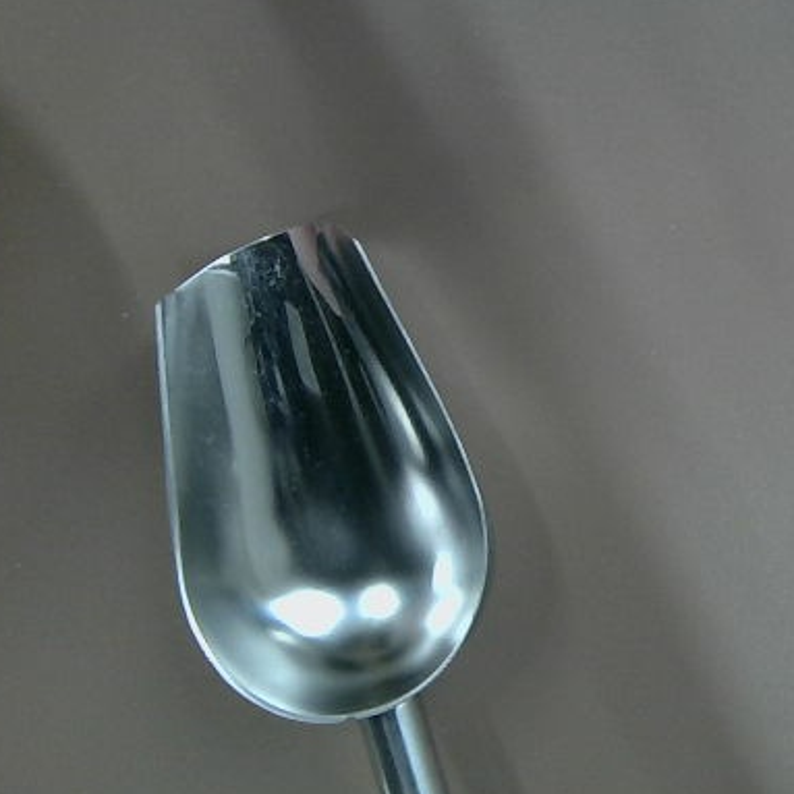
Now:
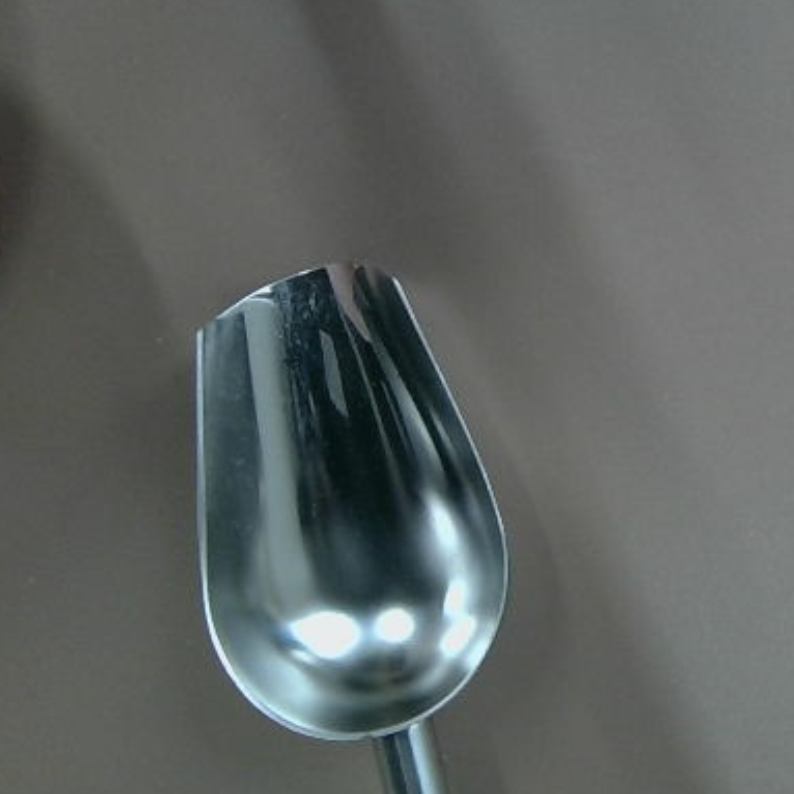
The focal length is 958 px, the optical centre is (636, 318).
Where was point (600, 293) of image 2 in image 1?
[579, 246]
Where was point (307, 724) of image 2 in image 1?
[291, 707]
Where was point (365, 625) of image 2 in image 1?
[349, 602]
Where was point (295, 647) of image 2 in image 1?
[276, 628]
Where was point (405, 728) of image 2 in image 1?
[391, 708]
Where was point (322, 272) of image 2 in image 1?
[284, 237]
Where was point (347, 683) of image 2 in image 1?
[331, 663]
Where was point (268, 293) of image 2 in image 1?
[227, 263]
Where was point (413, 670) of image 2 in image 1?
[399, 648]
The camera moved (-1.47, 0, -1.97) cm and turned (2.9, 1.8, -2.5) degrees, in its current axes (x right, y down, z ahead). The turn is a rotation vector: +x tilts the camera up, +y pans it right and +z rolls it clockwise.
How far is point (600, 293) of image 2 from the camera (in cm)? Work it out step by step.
Same point in image 1: (579, 246)
Lens distortion: small
Corrected for the turn = (579, 246) rotated by (-2.9, -1.8, 2.5) degrees = (551, 291)
Shift in x = 551 - 600 = -49 px
Pixels from centre = 551 - 636 = -85 px
Depth = (focal length · move right - pixels from centre · move ahead) / shift = (958 · (-1.47) - (-85) · (-1.97)) / (-49) = (-1408.26 - 167.45) / (-49) = -1575.71 / (-49) = 32.2 cm
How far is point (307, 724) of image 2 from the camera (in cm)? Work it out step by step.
Same point in image 1: (291, 707)
Lens distortion: small
Corrected for the turn = (291, 707) rotated by (-2.9, -1.8, 2.5) degrees = (230, 753)
Shift in x = 230 - 307 = -77 px
Pixels from centre = 230 - 636 = -406 px
Depth = (focal length · move right - pixels from centre · move ahead) / shift = (958 · (-1.47) - (-406) · (-1.97)) / (-77) = (-1408.26 - 799.82) / (-77) = -2208.08 / (-77) = 28.7 cm
